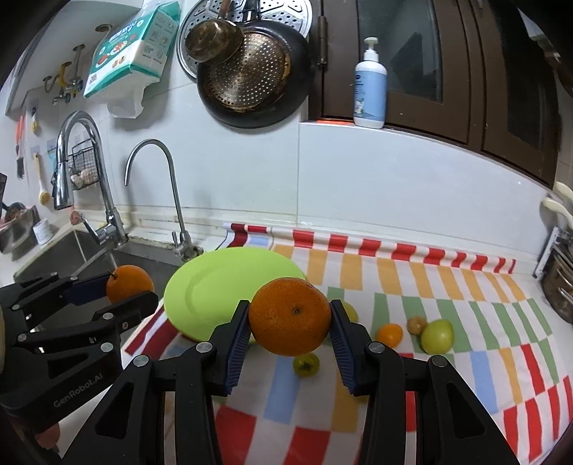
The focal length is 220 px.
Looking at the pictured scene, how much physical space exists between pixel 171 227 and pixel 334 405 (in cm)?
53.7

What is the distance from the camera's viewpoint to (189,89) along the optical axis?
345 millimetres

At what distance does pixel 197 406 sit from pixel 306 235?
1.307 ft

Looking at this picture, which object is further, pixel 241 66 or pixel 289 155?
pixel 289 155

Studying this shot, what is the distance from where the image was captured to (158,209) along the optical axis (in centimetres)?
52.2

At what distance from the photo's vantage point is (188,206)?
1.633ft

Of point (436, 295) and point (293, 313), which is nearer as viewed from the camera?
point (293, 313)

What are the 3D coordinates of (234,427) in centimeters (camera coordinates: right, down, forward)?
(-5.5, 18.0, 16.0)

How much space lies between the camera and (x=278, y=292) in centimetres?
10.0

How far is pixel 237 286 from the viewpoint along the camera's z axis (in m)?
0.342

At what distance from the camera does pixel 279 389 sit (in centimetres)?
20.3

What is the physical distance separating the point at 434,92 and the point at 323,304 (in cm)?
50.1

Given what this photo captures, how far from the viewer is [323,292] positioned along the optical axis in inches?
13.45

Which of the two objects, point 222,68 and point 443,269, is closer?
point 222,68

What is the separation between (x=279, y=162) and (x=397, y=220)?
0.844ft

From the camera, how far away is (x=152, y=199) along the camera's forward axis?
0.514 meters

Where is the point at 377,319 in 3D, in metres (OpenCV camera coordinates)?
(0.127, 0.106, 0.288)

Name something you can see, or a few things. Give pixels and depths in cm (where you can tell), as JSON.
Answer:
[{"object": "plate", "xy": [215, 283], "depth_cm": 34.6}, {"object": "striped cloth", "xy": [466, 358]}, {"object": "green apple", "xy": [437, 336], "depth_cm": 21.0}]
